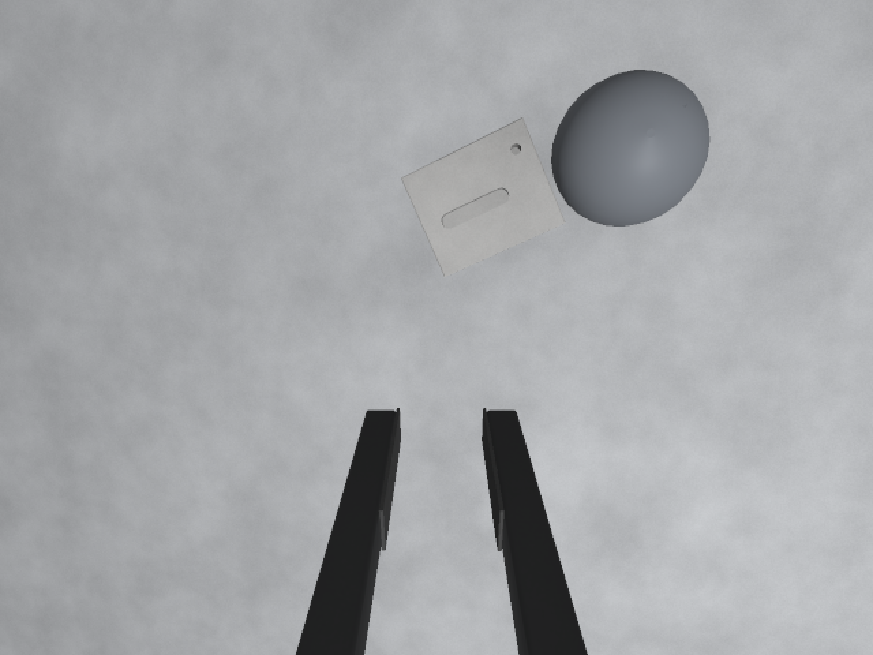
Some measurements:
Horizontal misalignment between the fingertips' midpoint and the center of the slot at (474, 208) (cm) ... 7
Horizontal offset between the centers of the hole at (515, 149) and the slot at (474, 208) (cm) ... 3
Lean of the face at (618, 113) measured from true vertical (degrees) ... 65
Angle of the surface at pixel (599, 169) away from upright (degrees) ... 52
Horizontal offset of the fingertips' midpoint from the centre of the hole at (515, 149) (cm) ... 10
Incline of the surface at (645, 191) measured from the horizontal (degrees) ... 39
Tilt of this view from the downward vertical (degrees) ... 11
